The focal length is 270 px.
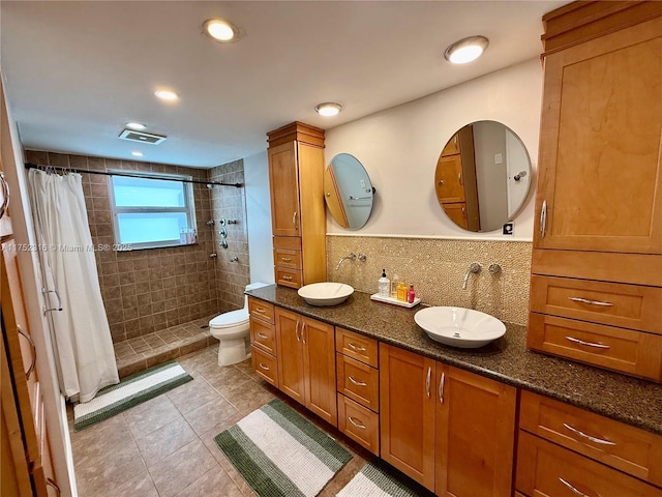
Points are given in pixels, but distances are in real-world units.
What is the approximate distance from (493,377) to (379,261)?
1149 millimetres

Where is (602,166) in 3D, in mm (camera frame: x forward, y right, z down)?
(1034, 1027, -311)

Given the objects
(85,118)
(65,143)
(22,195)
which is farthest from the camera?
(65,143)

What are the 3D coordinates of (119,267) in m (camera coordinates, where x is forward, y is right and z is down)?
(3.16, -2.44, 0.22)

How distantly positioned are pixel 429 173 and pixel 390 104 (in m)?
0.56

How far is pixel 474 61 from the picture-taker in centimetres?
141

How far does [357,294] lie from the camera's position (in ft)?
7.29

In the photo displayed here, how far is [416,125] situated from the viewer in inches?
72.5

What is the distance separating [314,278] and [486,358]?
148 centimetres

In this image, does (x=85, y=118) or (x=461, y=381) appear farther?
(x=85, y=118)

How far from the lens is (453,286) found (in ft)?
5.75

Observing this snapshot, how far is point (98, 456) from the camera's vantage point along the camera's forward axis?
178 centimetres

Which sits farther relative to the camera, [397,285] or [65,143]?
[65,143]

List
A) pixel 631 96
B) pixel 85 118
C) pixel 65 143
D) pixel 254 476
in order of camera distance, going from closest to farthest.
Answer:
pixel 631 96, pixel 254 476, pixel 85 118, pixel 65 143

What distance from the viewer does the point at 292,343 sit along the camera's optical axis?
2.02 m

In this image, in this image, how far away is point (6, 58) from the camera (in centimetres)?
120

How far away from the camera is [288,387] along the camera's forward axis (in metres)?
2.12

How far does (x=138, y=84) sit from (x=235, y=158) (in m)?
1.86

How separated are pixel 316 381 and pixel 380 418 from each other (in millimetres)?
513

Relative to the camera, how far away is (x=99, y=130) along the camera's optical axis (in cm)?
218

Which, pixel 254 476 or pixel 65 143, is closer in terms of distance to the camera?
pixel 254 476

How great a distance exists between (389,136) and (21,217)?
208cm

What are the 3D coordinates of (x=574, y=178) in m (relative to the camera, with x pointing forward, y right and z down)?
(1.09, 0.97, -0.28)
